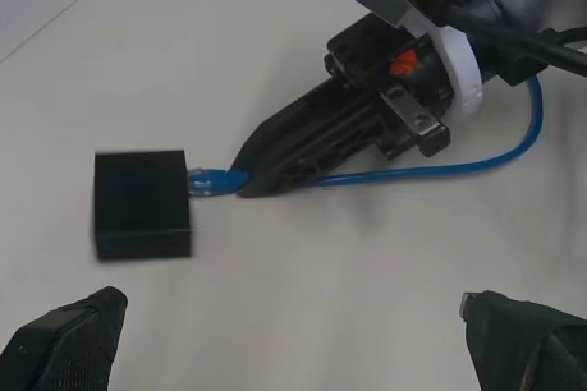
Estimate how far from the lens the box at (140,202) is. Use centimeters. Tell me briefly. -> The z-distance from the camera to the box at (140,202) is 23.7 centimeters.
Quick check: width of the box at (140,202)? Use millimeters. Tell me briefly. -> The box at (140,202) has a width of 44 millimeters.
